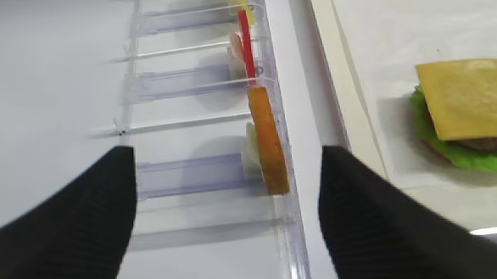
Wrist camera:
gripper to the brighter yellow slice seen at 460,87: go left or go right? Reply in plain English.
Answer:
For alignment with the brighter yellow slice seen at 460,87, the direction of travel is right.
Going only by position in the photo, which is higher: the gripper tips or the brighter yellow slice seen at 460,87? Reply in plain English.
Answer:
The brighter yellow slice seen at 460,87 is higher in the photo.
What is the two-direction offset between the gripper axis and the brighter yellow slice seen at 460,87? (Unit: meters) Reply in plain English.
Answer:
The sideways and vertical offset from the gripper's axis to the brighter yellow slice seen at 460,87 is 0.213 meters right and 0.076 meters down.
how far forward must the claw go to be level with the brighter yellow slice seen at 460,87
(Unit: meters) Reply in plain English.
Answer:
The axial distance from the jaws to the brighter yellow slice seen at 460,87 is 0.246 meters.
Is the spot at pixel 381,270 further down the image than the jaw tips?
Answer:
Yes.
